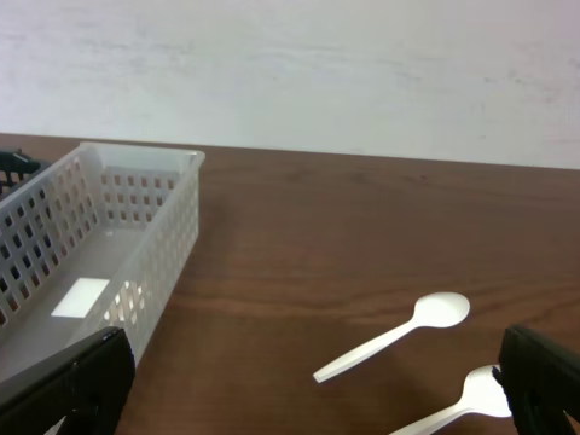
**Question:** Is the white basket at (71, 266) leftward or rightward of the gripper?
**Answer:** left

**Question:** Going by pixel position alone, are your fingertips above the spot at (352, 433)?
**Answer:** yes

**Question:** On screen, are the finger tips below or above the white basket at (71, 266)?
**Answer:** below

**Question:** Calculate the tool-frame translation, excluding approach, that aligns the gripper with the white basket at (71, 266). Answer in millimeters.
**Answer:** left by 217 mm / down by 118 mm

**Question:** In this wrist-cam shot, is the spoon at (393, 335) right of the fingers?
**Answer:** yes

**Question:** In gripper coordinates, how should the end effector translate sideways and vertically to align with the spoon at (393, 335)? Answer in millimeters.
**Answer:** right by 67 mm / down by 148 mm

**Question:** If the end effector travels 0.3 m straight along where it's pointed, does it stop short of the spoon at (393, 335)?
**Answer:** no

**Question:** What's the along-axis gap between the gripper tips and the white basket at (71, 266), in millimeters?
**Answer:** about 230 mm

